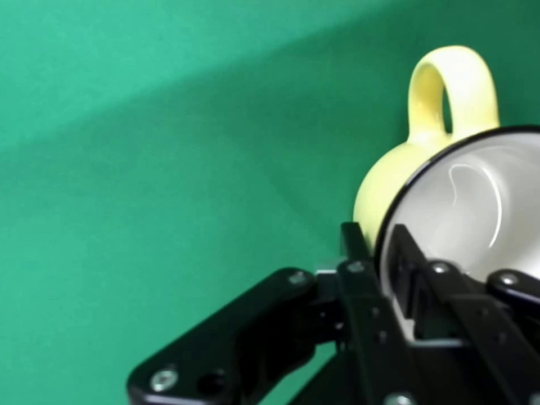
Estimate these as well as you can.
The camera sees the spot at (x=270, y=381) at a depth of 11 centimeters.
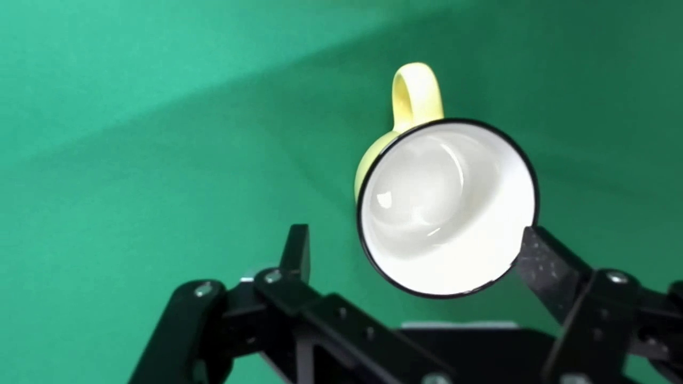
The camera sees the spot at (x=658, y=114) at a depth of 28 centimeters.
